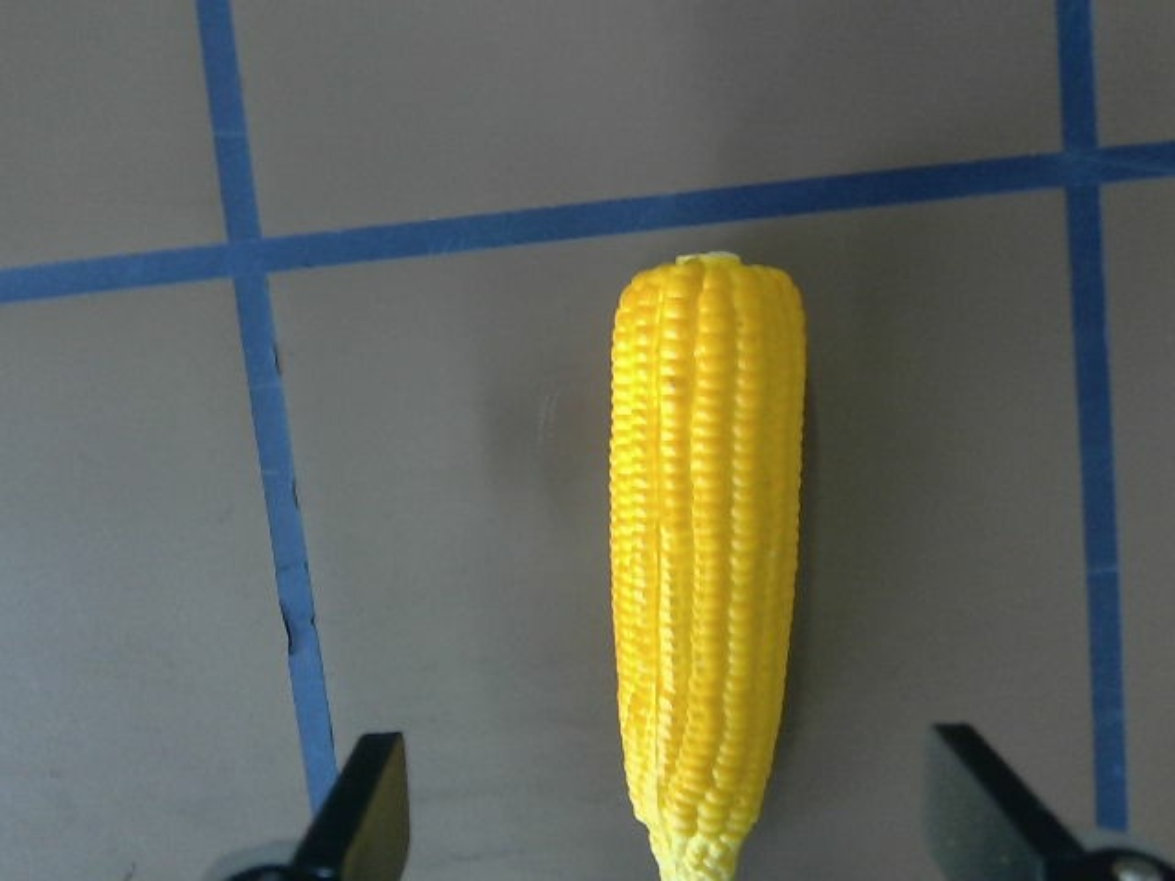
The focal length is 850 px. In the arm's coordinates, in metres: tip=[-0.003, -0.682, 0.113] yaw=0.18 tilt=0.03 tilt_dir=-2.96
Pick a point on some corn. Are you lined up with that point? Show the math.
Corn: at (707, 340)
Going straight down, the gripper lands at: (646, 644)
Gap right in the image ≈ 0.015 m
Gap up in the image ≈ 0.077 m
Image right, in the arm's axes = (cos(yaw), sin(yaw)) = (cos(0.18), sin(0.18)) = (0.984, 0.179)
Image up, in the arm's axes = (-sin(yaw), cos(yaw)) = (-0.179, 0.984)
Move = gap right × image right + gap up × image up = 0.015 × (0.984, 0.179) + 0.077 × (-0.179, 0.984) = (0.001, 0.078) m
Goal = tip + move = (-0.003, -0.682) + (0.001, 0.078) = (-0.002, -0.604) m
Length of the move = √(0.001² + 0.078²) = 0.078 m
Lined up (within 0.02 m)? 0.078 ≥ 0.02, so no
